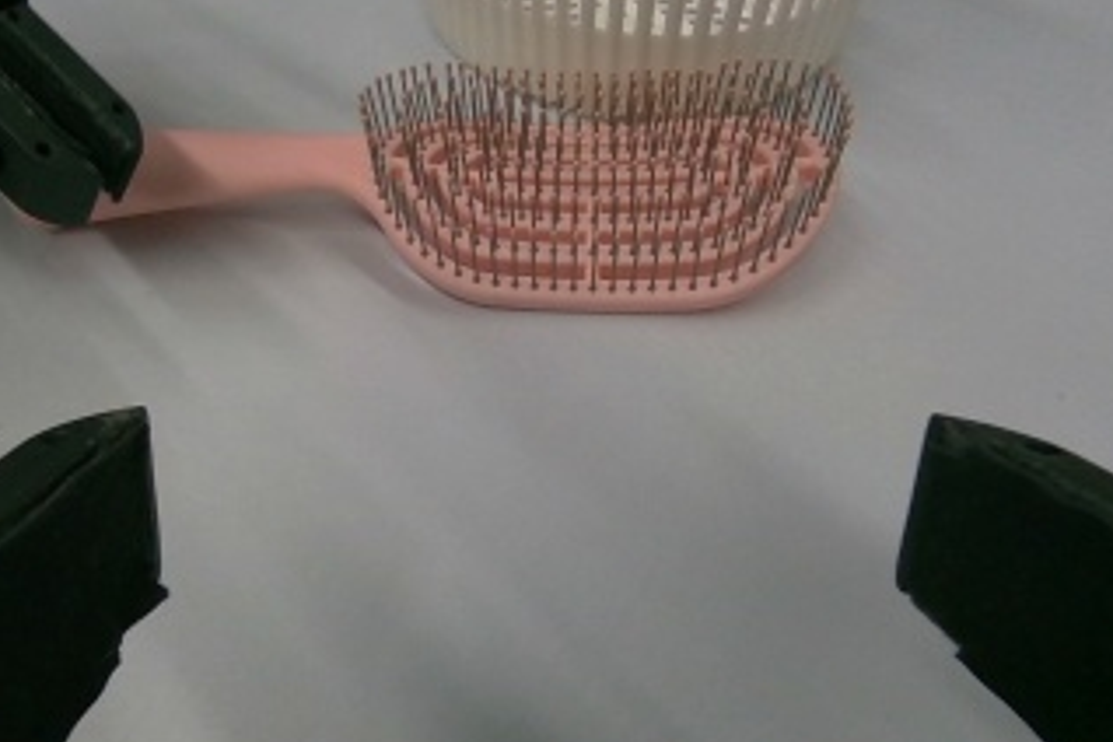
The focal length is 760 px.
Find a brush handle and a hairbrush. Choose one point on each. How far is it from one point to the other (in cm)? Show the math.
Brush handle: pixel (208, 169), depth ~ 20.6 cm
Hairbrush: pixel (568, 190), depth ~ 19.6 cm
Difference in the image plane ~ 9.7 cm
Depth difference = 20.6 - 19.6 = 1.0 cm
Total distance = sqrt(difference in the image plane**2 + depth difference**2) = sqrt(9.7**2 + 1.0**2) = 9.8 cm
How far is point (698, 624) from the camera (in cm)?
14.4
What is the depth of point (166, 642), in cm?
15.2
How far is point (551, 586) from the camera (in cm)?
15.2
